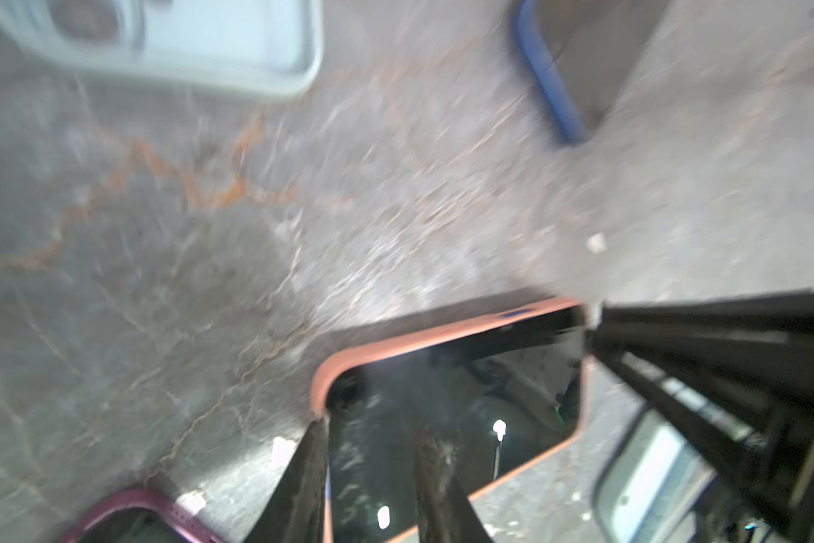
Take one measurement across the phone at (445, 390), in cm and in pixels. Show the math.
Actual span ≈ 7.8 cm
Edges: (431, 329), (472, 497)
Span in the image = √((472 - 431)² + (497 - 329)²) = 173 px
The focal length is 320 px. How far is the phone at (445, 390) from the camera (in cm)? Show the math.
Distance = focal length × actual span / span in the image = 320 × 7.8 / 173 = 14.4 cm
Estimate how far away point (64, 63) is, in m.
0.080
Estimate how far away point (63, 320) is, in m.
0.084
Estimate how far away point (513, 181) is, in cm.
15.1
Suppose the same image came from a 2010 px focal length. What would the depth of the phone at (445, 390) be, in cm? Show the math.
Distance = focal length × actual span / span in the image = 2010 × 7.8 / 173 = 90.6 cm
